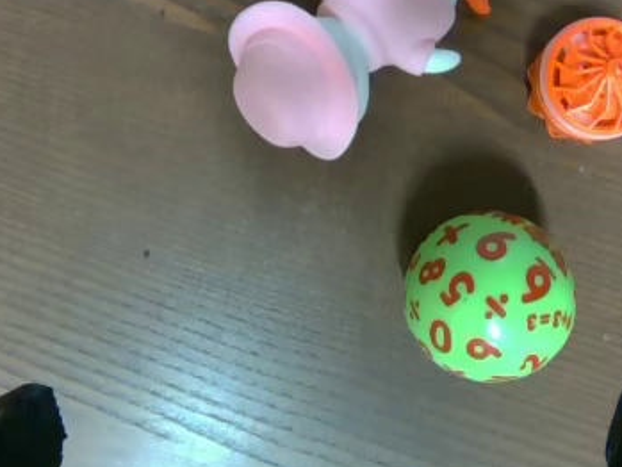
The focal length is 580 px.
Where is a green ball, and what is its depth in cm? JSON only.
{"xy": [489, 282], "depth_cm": 20.2}
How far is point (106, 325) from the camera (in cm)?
25.8
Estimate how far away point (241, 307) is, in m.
0.261
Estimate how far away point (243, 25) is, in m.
0.220
